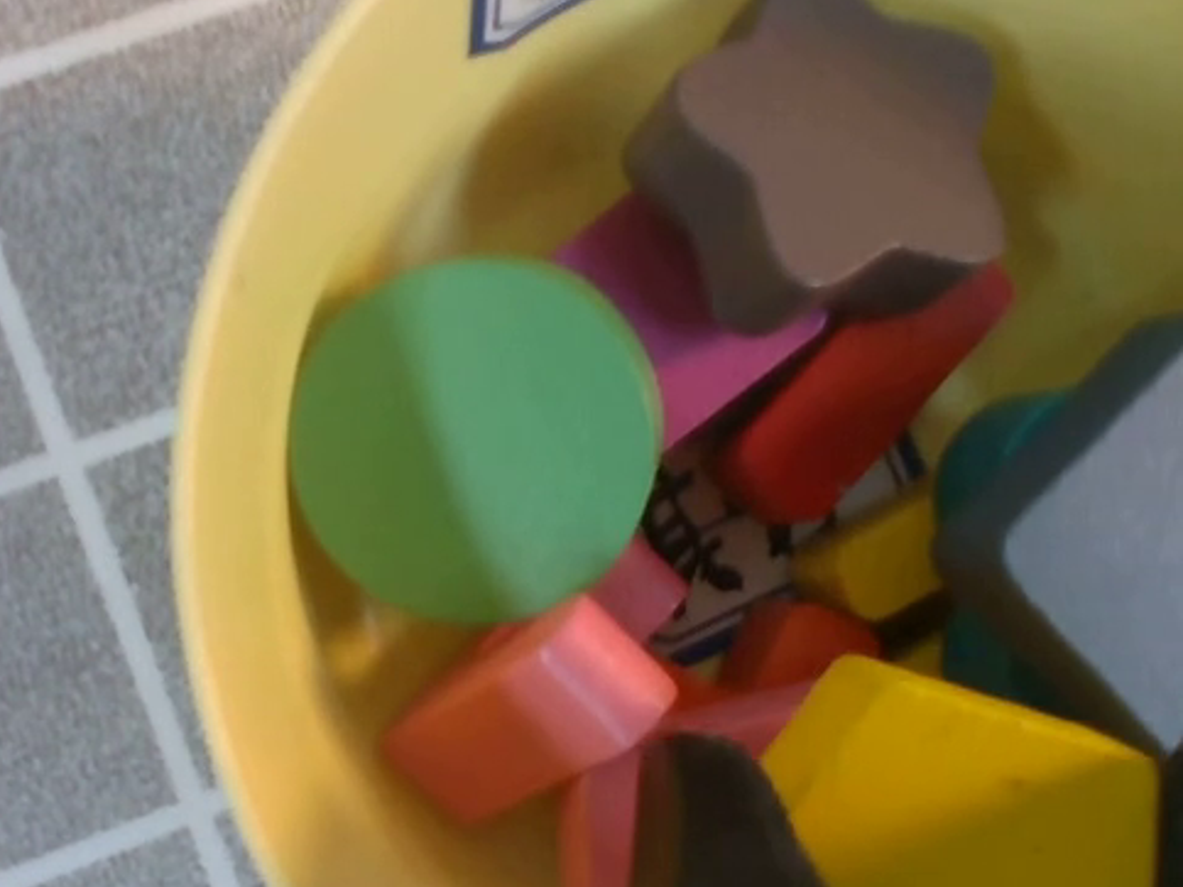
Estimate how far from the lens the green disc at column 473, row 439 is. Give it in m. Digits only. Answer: 0.131
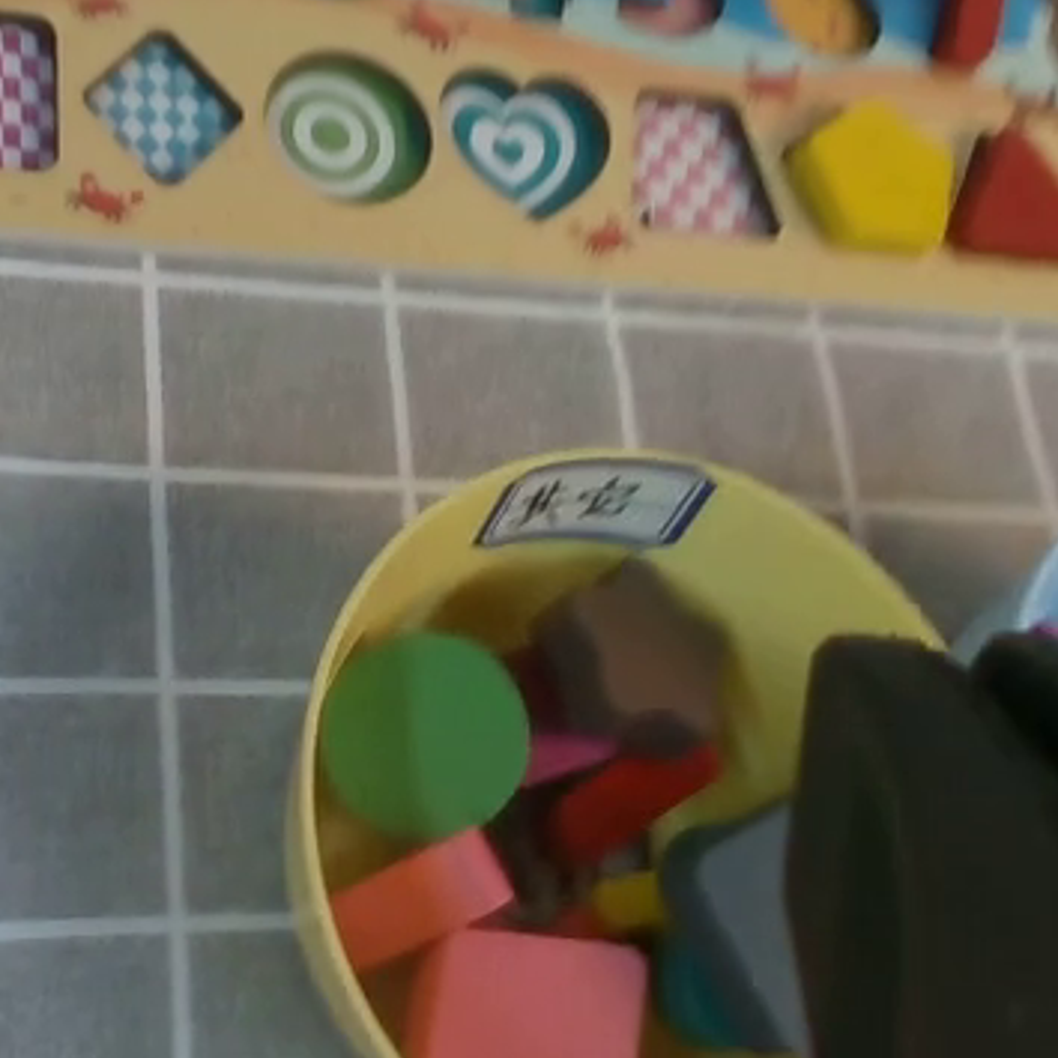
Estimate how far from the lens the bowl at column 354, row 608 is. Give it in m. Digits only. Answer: 0.263
